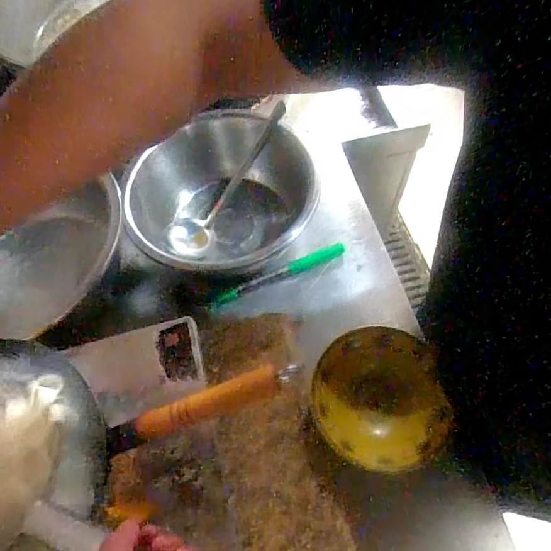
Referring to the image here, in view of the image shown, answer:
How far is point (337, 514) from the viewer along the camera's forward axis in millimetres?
581

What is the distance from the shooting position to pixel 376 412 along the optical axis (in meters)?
0.63

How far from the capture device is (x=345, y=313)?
29.81 inches

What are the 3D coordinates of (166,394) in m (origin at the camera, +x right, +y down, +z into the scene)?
(-0.151, 0.166, 0.608)

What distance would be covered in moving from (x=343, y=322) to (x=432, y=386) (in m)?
0.18

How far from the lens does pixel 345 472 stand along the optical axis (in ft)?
1.96

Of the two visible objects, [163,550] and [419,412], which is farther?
[419,412]

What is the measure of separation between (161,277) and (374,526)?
48.5cm

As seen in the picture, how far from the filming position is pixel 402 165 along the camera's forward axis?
1.14 metres

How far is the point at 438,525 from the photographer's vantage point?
589mm

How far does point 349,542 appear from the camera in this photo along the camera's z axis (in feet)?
1.88

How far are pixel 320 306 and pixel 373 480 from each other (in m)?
0.29

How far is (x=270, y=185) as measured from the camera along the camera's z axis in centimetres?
89.0

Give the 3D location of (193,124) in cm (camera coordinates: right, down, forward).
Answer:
(-14.3, -26.4, 76.5)

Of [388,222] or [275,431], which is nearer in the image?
[275,431]

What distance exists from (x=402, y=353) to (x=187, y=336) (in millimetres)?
314

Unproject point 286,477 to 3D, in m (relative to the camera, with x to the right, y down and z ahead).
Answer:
(0.015, 0.275, 0.597)

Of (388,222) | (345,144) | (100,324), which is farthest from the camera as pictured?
(388,222)

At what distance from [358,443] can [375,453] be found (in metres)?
0.03

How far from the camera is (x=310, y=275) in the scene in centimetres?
78.9

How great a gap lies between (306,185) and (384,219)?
45.6 cm

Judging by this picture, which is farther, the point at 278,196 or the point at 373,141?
the point at 373,141

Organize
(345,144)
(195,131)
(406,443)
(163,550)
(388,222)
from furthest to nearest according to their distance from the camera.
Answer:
(388,222) → (345,144) → (195,131) → (406,443) → (163,550)
